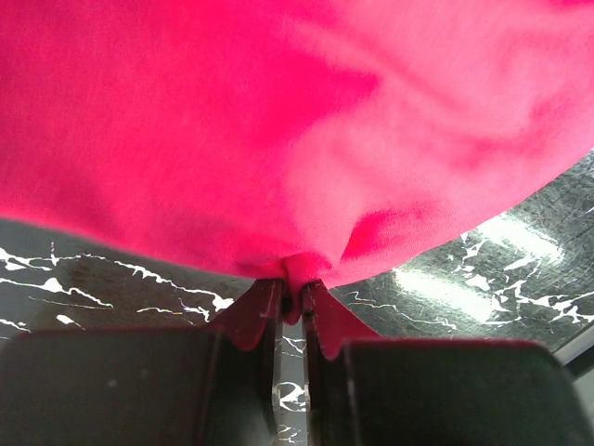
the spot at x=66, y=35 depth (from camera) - 92 mm.
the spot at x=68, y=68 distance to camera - 96 mm.
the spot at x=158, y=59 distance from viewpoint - 97 mm.
